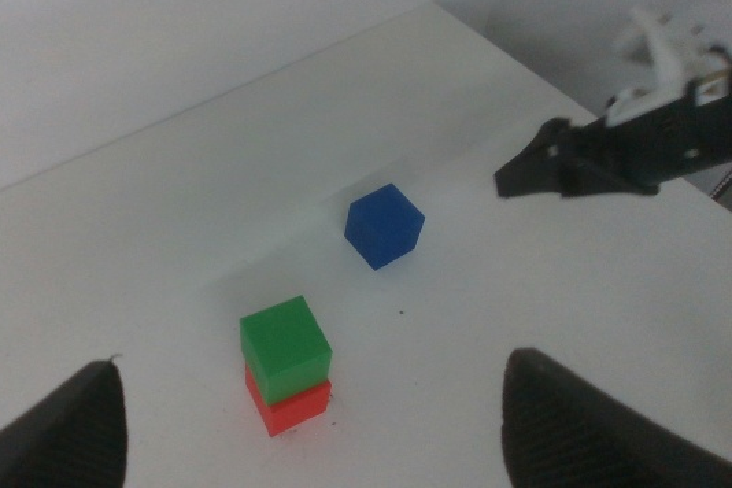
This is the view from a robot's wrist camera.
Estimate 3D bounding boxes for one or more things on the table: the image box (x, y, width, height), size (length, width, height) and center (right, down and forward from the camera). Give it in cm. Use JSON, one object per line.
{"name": "blue cube", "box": [345, 184, 80, 86], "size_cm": [5.6, 5.4, 5.0], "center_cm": [1.5, -1.0, 58.3]}

